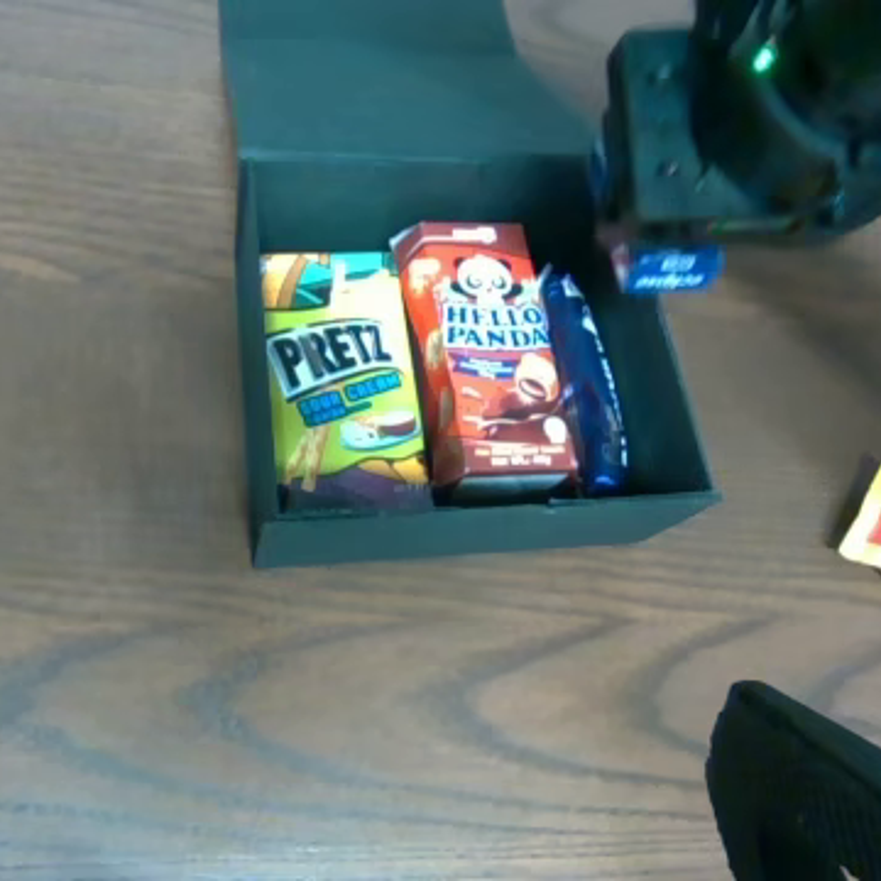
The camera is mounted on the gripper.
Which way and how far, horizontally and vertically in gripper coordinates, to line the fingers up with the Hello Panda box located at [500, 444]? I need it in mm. 74 mm to the right, then 93 mm down
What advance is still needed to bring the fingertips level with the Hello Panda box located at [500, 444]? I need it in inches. 10.4 in
